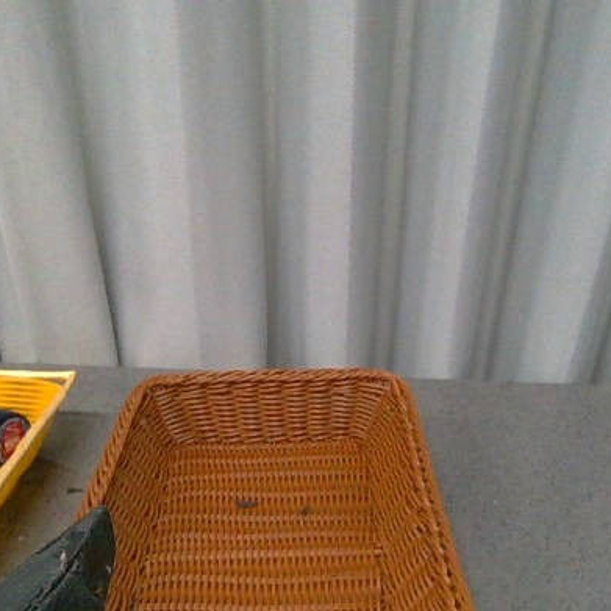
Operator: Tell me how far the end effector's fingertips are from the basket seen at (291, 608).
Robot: 33 cm.
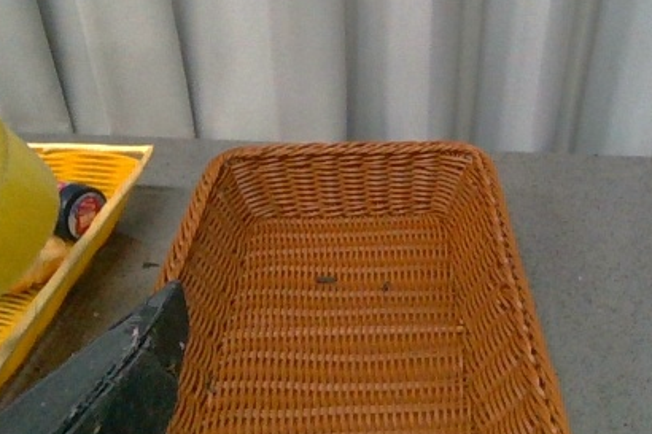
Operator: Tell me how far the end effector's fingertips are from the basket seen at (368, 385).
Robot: 33 cm.
